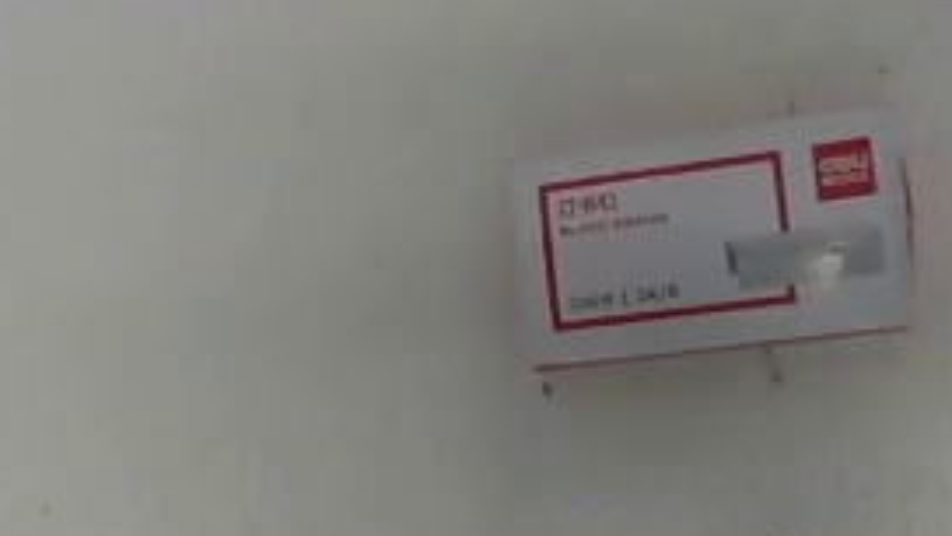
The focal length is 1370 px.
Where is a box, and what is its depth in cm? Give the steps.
Location: (733, 236)
Endpoints: (520, 262), (909, 215)
Span in the image = √((909 − 520)² + (262 − 215)²) = 392 px
True span ≈ 6.8 cm
Depth = focal length × true span ÷ span in the image = 1370 × 6.8 ÷ 392 = 23.8 cm
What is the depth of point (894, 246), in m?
0.231
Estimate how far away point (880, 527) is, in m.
0.246
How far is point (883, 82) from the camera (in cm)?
24.4
